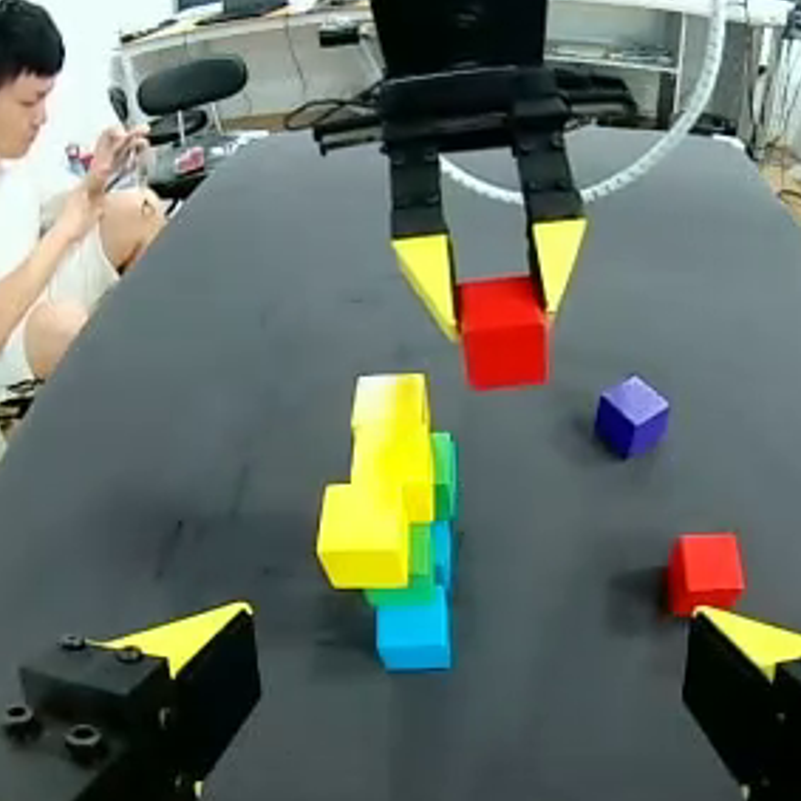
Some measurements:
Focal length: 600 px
[request] Would you mind estimating how wide the purple cube at x=632, y=417 is?
(A) 0.4 in
(B) 1.7 in
(C) 0.2 in
(D) 0.8 in
[reply] (B) 1.7 in
[request] From the camera, how far is the purple cube at x=632, y=417?
(A) 1.3 in
(B) 2.7 in
(C) 12.9 in
(D) 5.9 in
[reply] (C) 12.9 in
[request] Tell me how far it is between the purple cube at x=632, y=417 and the loose red cube at x=703, y=570.
(A) 6.8 in
(B) 3.9 in
(C) 2.3 in
[reply] (B) 3.9 in
